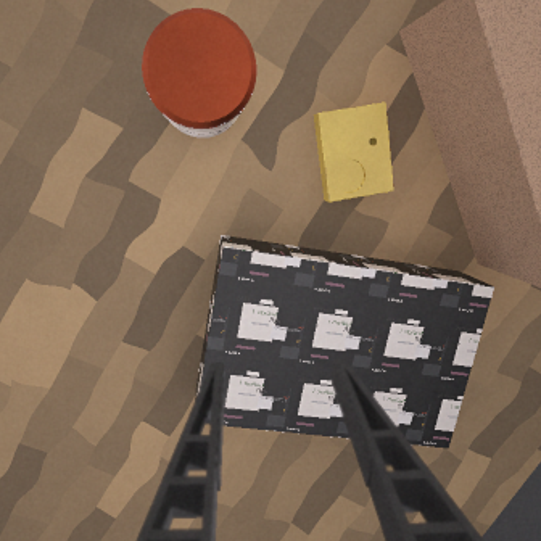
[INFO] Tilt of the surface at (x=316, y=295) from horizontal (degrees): 0 deg
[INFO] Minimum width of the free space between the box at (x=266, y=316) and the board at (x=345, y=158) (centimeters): 4.9 centimeters
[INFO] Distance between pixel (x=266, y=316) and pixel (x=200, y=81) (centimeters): 19.8 centimeters
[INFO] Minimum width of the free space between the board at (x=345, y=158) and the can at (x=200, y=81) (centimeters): 6.7 centimeters
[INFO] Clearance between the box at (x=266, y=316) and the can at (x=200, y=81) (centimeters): 9.2 centimeters
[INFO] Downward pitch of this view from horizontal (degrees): 72 deg
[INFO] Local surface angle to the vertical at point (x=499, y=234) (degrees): 0 deg
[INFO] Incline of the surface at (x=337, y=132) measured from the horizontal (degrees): 0 deg
